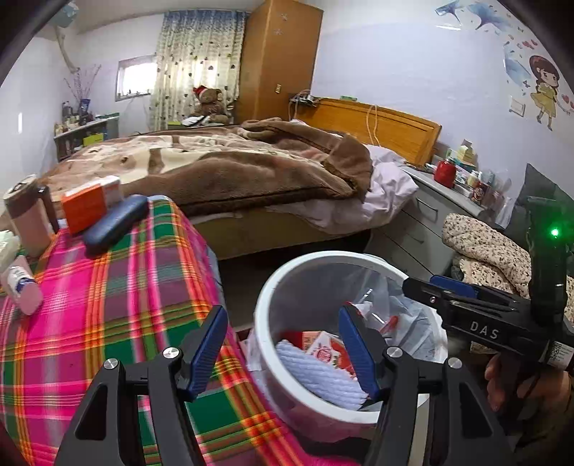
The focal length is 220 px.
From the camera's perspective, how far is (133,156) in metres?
0.750

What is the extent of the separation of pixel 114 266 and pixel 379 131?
4.713 ft

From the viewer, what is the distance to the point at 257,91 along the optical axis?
5.291 ft

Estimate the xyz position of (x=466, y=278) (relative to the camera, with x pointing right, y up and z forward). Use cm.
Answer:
(41.8, -6.2, 37.8)

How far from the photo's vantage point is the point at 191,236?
1.245ft

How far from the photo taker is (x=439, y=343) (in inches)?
8.09

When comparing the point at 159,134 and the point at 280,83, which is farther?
the point at 280,83

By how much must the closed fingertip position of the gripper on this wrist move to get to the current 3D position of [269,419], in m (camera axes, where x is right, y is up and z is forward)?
(-0.012, -0.102, 0.011)

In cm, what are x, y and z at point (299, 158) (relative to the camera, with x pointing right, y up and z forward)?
(6.7, 42.5, 94.5)

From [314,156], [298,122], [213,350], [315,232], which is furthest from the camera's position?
[298,122]

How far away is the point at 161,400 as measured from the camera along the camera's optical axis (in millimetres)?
48

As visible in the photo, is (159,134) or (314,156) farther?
(159,134)

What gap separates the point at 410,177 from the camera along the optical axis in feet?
2.127

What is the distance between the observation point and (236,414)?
0.138 m

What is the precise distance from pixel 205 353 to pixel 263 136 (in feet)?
4.574

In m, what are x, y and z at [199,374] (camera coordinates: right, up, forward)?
(-0.033, -0.047, 0.071)

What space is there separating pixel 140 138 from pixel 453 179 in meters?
1.893

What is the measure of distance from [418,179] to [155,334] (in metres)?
0.841

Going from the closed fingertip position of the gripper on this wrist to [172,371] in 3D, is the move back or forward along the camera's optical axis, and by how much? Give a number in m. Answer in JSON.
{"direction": "back", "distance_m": 0.066}

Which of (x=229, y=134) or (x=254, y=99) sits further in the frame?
(x=254, y=99)

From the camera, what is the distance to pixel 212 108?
201.1 cm

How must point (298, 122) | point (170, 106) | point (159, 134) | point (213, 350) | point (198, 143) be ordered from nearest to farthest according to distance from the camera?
point (213, 350)
point (198, 143)
point (159, 134)
point (298, 122)
point (170, 106)

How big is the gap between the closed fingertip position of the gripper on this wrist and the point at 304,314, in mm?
201

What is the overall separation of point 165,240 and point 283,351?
0.226 m

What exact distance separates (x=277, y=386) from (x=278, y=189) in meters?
0.572

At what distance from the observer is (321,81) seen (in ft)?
5.200

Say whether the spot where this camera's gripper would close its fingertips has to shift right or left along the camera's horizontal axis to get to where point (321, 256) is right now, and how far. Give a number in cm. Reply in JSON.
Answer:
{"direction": "right", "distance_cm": 5.3}
